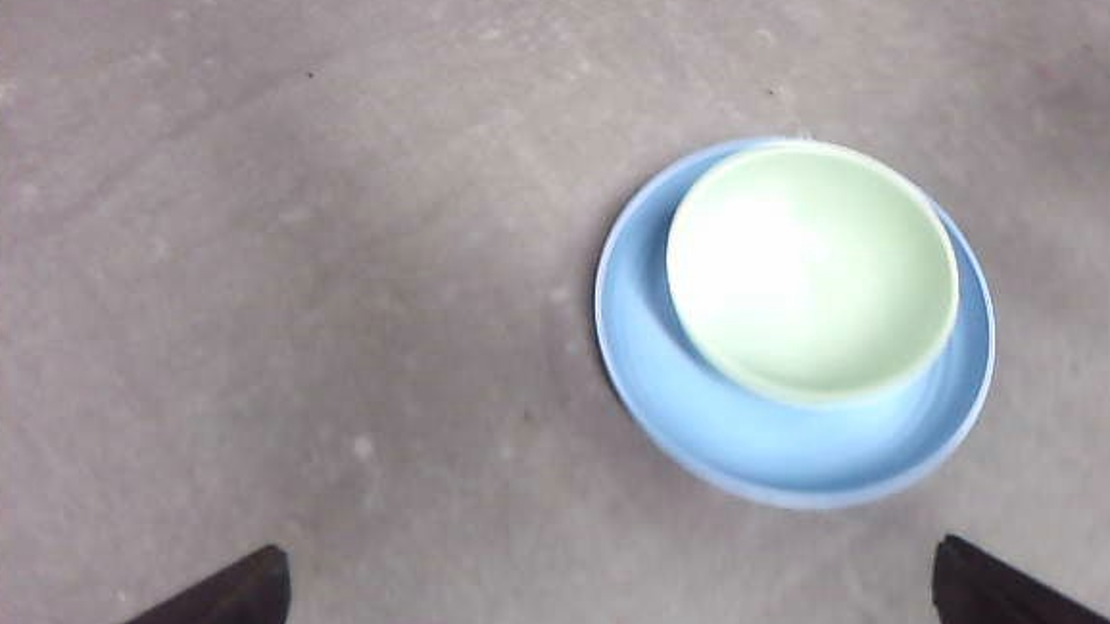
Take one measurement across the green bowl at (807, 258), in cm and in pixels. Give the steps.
True size: about 12.9 cm
Opposite edges: (778, 145), (844, 397)
Size in pixels = sqrt((844 - 778)^2 + (397 - 145)^2) = 260 px
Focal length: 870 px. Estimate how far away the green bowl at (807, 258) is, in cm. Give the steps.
Distance from the camera = focal length * true size / size in pixels = 870 * 12.9 / 260 = 43.2 cm
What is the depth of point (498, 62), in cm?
51.7
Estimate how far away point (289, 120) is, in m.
0.495
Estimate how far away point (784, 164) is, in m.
0.439
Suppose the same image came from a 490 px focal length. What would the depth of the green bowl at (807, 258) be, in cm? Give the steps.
Distance from the camera = focal length * true size / size in pixels = 490 * 12.9 / 260 = 24.3 cm
